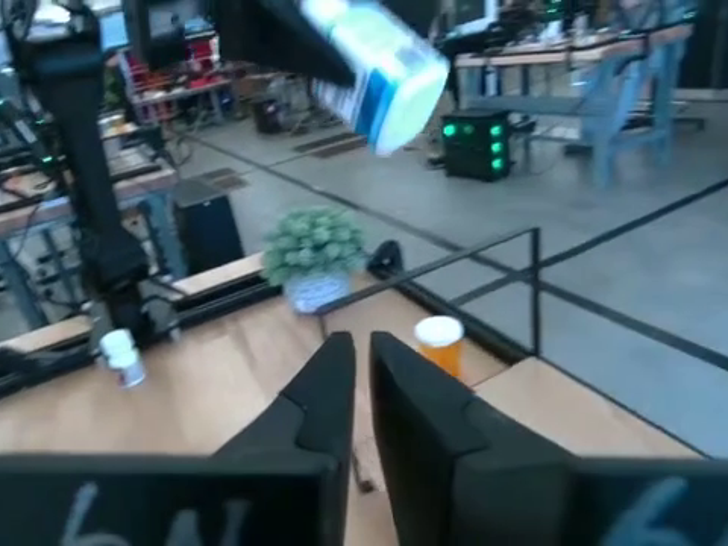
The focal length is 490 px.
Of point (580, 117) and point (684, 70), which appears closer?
point (580, 117)

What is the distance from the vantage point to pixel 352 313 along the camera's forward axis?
2.244 feet

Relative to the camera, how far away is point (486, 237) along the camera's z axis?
9.690 ft

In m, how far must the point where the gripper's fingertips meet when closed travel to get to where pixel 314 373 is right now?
0.030

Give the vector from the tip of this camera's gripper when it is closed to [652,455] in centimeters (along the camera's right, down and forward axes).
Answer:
(19.7, 10.7, 24.6)

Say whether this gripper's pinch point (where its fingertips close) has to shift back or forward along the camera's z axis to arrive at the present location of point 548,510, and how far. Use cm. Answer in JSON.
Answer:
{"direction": "back", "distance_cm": 6.6}

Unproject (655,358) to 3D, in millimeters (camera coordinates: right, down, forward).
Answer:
(980, 290, 1755)

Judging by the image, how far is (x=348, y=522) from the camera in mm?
384

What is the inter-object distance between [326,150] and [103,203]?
4729 mm

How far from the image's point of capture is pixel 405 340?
1.992 ft

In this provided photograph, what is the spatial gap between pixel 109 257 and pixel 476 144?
3.481 m

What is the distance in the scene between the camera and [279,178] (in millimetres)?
4496

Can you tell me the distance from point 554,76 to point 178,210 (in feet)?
9.281

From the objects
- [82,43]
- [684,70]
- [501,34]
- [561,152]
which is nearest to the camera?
[82,43]

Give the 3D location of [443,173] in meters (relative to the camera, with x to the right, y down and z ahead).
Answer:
(0.659, -0.839, 4.241)

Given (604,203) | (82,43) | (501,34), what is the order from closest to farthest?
1. (82,43)
2. (604,203)
3. (501,34)

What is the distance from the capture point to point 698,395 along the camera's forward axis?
1571 mm

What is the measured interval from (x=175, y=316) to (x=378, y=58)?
0.582 metres

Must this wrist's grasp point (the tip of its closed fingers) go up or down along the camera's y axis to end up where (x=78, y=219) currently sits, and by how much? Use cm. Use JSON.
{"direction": "up", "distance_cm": 8.9}

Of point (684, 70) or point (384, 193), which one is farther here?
point (684, 70)

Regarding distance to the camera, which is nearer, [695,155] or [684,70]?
[695,155]

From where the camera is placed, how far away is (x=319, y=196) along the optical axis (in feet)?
13.198

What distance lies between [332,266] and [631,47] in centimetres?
333.0

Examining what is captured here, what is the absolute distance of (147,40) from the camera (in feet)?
0.795

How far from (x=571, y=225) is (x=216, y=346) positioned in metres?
2.641

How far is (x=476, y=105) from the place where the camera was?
387.2 centimetres

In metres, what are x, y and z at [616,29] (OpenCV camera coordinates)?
(1.596, -1.549, 3.274)
